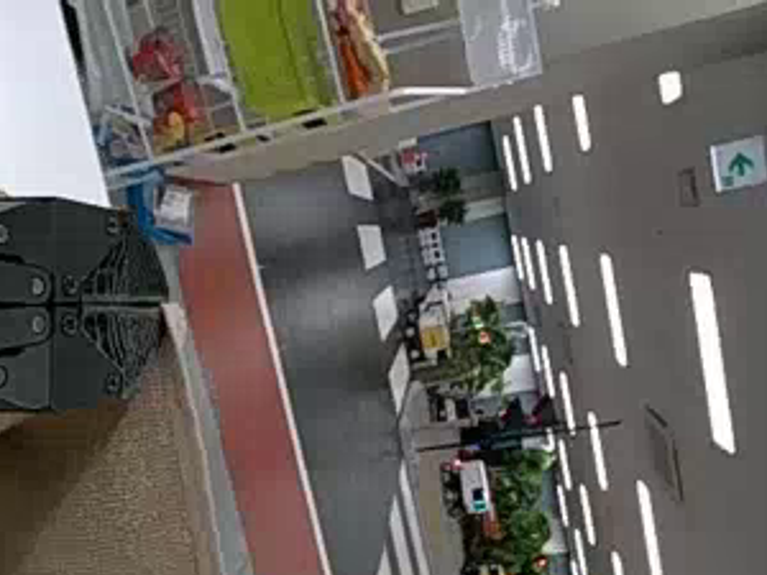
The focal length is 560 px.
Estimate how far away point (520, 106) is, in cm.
254.8
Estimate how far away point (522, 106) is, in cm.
255.6
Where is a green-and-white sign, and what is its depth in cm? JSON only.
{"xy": [740, 164], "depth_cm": 266.4}
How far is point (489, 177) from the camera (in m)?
11.549
